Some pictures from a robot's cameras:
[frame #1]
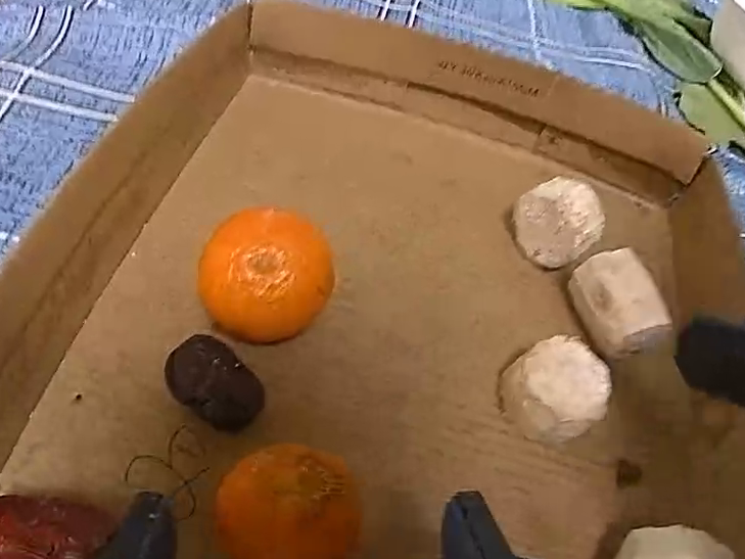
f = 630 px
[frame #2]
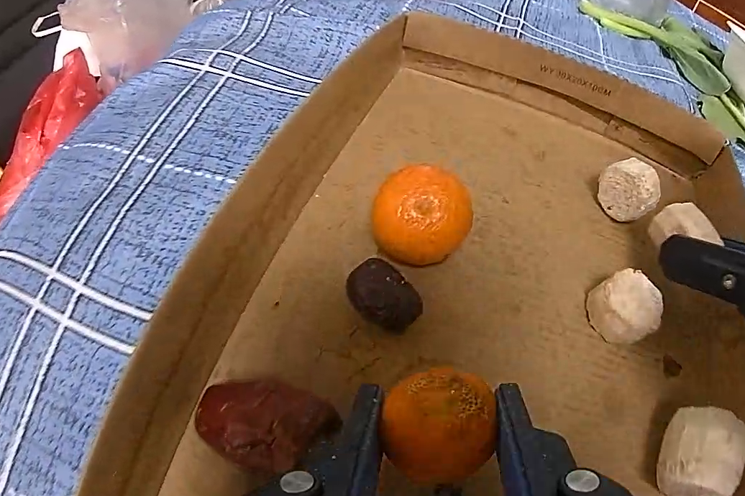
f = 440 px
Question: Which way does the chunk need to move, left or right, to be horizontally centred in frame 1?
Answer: left

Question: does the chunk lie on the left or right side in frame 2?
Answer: right

